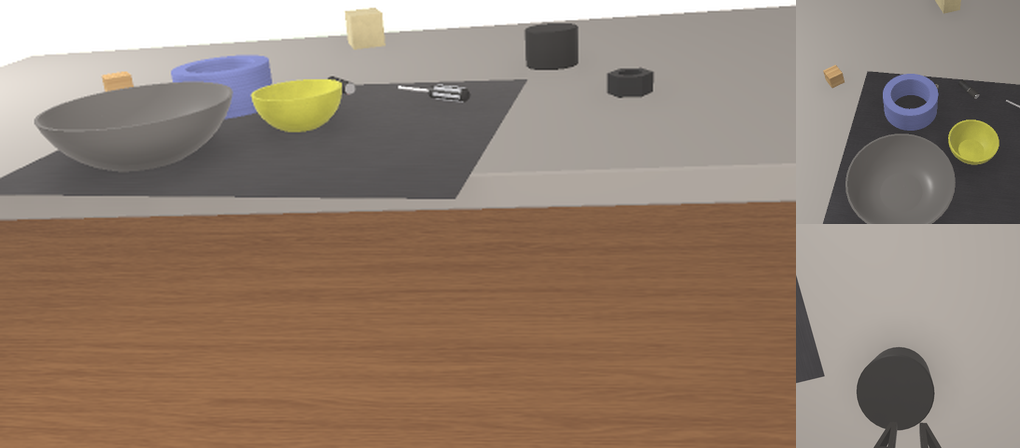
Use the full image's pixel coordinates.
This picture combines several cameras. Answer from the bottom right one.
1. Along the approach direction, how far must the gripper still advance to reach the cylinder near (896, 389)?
3 centimetres
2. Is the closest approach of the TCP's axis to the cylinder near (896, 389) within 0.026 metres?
yes
